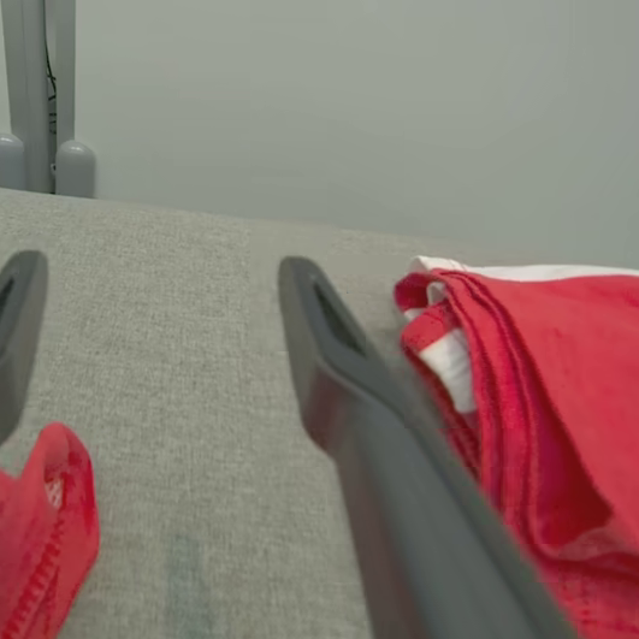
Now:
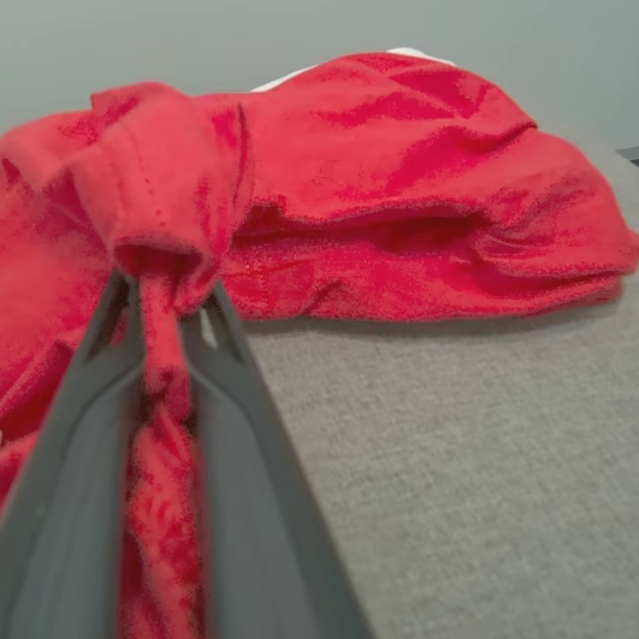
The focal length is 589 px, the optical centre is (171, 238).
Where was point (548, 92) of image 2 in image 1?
out of view
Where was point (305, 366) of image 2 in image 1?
out of view
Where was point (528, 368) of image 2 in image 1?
out of view
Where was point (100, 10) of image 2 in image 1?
[269, 54]
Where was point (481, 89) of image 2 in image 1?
out of view
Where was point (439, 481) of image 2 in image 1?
out of view
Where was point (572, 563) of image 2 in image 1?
out of view
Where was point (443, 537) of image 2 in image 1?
out of view
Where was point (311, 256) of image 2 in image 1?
out of view
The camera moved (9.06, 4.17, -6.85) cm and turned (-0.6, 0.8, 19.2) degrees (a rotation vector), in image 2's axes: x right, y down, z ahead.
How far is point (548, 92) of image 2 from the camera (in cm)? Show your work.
In image 1: out of view, so can't triangulate
Depth ≈ 69.9 cm
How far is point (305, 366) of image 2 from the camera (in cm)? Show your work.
In image 1: out of view, so can't triangulate
Depth ≈ 19.8 cm
